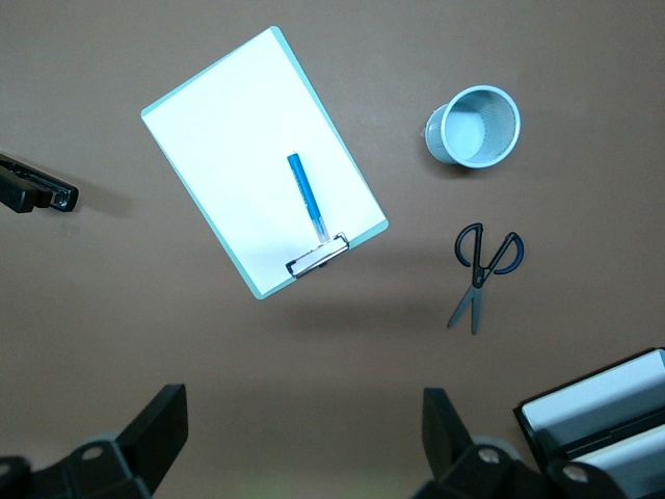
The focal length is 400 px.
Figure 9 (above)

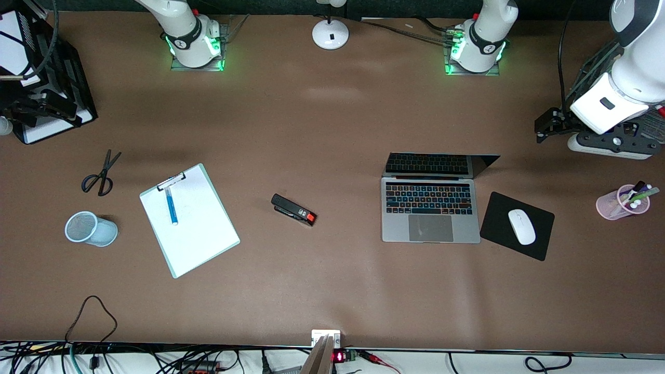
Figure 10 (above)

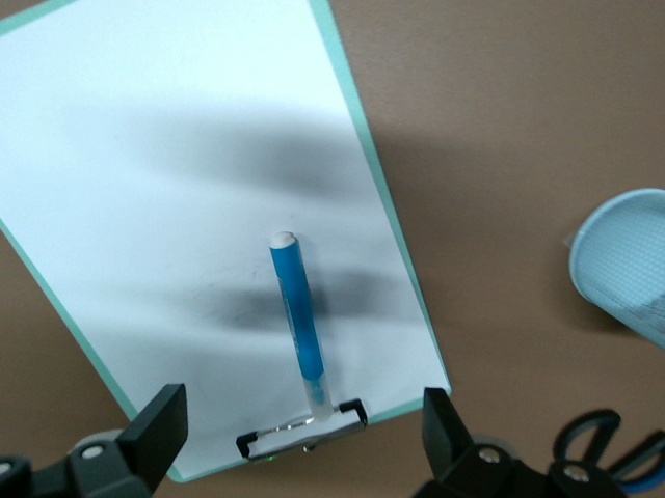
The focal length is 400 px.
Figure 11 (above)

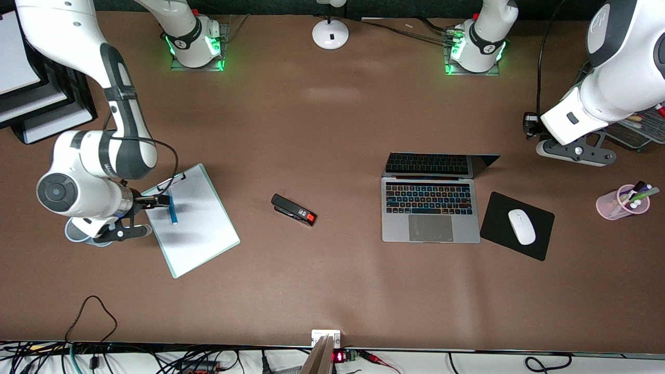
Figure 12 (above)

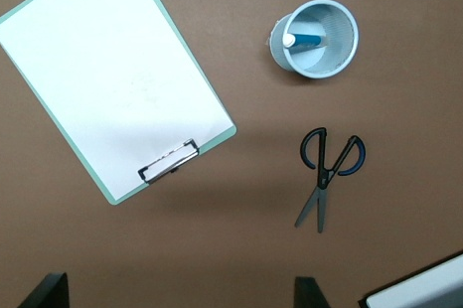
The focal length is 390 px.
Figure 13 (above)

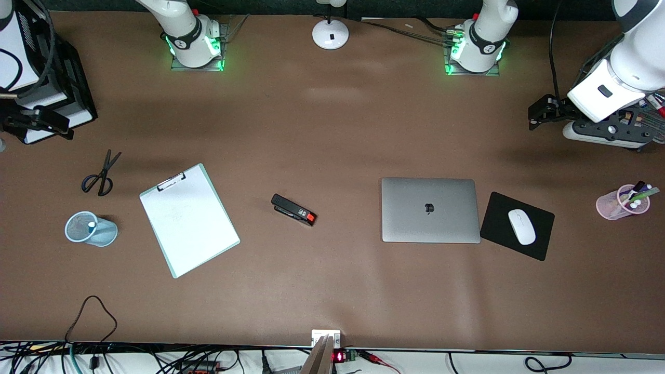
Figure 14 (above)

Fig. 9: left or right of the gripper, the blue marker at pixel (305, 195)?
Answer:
Left.
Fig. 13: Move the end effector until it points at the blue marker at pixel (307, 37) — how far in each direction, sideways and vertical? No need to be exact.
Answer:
Right by 5 inches, up by 6 inches.
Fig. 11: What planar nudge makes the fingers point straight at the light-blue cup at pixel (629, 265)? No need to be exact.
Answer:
Right by 7 inches, up by 2 inches.
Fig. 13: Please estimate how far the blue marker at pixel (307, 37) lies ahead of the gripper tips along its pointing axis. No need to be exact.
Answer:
Approximately 13 inches.
